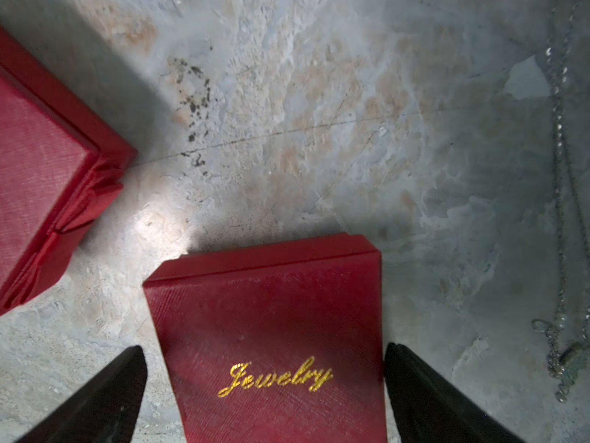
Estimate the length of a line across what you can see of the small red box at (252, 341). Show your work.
Real span ≈ 8.1 cm
Edge pixels: (160, 344), (381, 337)
Span in pixels = √((381 − 160)² + (344 − 337)²) = 221 px
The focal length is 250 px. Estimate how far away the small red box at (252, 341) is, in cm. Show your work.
Distance from the camera = focal length × real span ÷ span in pixels = 250 × 8.1 ÷ 221 = 9.2 cm
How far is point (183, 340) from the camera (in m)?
0.09
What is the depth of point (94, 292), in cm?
12.8
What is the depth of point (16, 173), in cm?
7.9
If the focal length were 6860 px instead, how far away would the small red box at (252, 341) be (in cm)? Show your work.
Distance from the camera = focal length × real span ÷ span in pixels = 6860 × 8.1 ÷ 221 = 251.4 cm
